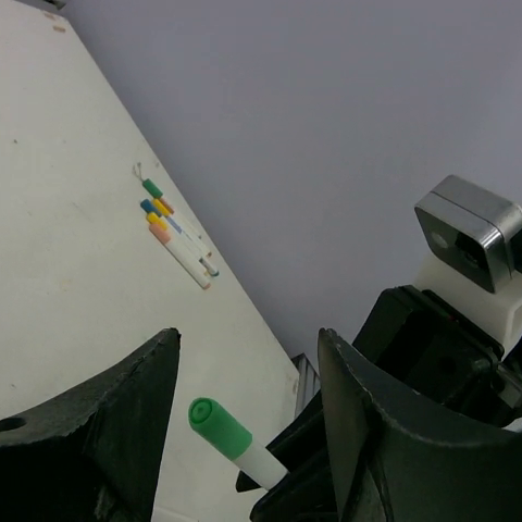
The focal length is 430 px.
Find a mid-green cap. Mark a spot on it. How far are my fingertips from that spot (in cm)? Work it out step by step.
Where the fingertips would meet: pixel (254, 334), depth ≈ 14.8 cm
Mid-green cap: pixel (211, 421), depth ≈ 14.8 cm
Forward = object depth − fingertip depth = 14.8 − 14.8 = 0.0 cm
Right of the fingertips ≈ -1.5 cm
Down from the fingertips ≈ 3.0 cm
Distance = √(forward² + right² + down²) = √(0.0² + (-1.5)² + 3.0²) = 3.4 cm
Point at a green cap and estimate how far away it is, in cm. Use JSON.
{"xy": [148, 185], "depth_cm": 60.1}
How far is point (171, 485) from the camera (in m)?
0.378
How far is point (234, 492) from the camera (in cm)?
45.1
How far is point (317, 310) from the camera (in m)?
0.793
